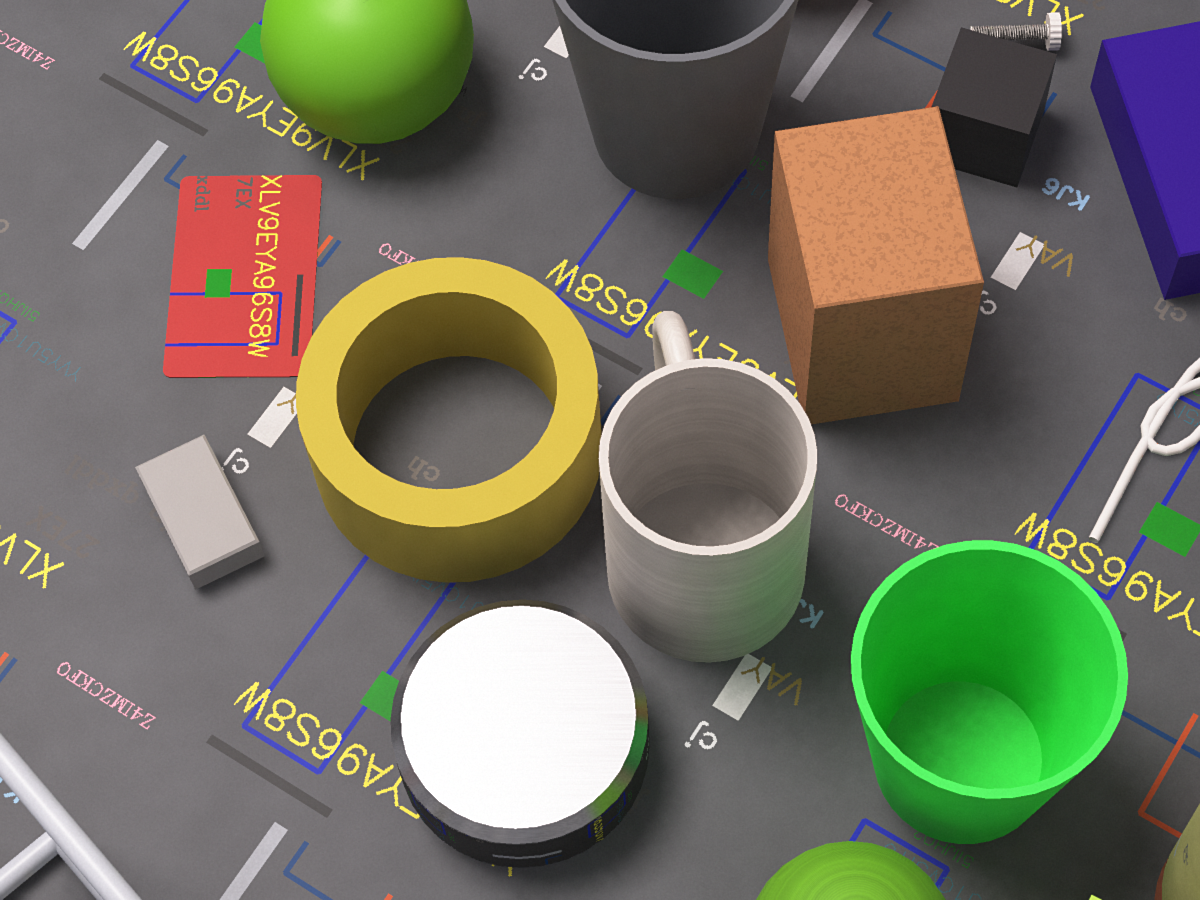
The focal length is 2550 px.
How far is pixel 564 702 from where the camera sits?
2.746 ft

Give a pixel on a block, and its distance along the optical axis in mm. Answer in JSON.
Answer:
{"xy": [993, 104], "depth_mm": 930}

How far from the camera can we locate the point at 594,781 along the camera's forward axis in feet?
2.706

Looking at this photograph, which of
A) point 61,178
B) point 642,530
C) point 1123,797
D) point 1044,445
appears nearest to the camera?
point 642,530

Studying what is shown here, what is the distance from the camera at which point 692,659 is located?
87.7 centimetres

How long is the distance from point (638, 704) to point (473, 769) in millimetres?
58

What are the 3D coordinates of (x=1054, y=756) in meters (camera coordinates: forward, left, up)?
(0.839, -0.150, -0.101)

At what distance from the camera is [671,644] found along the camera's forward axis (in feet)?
2.854

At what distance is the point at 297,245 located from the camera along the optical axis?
955 millimetres

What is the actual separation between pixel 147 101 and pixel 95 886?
14.12 inches

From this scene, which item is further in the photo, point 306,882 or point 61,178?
point 61,178

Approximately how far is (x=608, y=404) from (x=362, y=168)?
0.454 feet

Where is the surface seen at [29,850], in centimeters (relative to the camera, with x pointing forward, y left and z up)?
(84.7, 19.0, -13.3)

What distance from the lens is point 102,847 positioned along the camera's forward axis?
85.7 cm

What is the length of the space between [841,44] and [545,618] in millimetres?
277

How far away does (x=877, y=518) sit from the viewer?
900mm

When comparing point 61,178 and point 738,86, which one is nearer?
point 738,86

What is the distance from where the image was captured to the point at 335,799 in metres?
0.862
